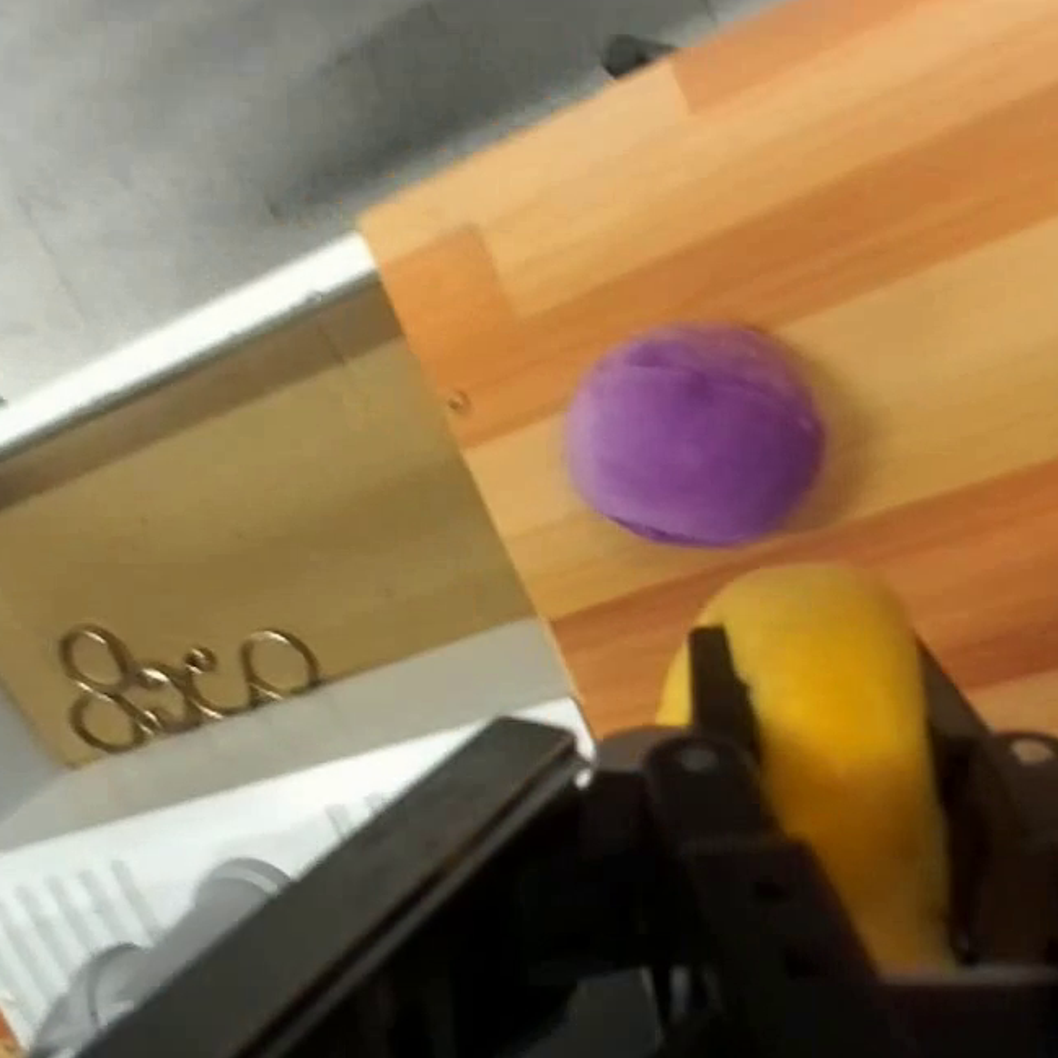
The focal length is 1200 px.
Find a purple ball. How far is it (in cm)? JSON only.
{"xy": [693, 424], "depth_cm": 29.7}
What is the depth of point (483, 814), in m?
0.11
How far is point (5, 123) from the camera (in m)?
1.02
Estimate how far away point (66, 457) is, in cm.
52.7
